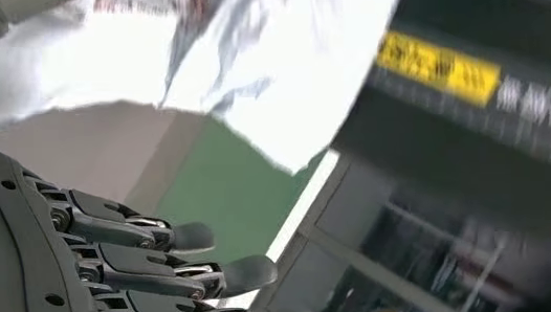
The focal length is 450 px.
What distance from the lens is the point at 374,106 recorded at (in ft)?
0.963

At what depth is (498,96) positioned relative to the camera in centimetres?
26.7

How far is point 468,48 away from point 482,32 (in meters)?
0.012

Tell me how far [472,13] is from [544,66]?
0.053 metres

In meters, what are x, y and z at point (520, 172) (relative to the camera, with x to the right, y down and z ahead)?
(0.132, 0.009, 0.251)

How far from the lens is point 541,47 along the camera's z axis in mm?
265

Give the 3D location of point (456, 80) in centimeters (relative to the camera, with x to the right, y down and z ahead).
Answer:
(10.8, -4.5, 27.8)

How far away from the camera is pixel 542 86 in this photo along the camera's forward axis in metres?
0.259

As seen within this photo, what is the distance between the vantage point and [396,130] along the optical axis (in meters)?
0.284

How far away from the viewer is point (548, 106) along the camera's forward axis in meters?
0.255

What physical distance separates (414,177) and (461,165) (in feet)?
0.087

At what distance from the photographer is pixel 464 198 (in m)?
0.259

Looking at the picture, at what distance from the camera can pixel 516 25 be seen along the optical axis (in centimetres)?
27.3

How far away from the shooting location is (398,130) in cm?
28.3

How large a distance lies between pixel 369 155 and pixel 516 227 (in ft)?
0.295

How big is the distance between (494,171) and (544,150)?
26 mm

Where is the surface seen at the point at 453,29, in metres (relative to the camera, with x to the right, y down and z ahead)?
(0.109, -0.078, 0.288)
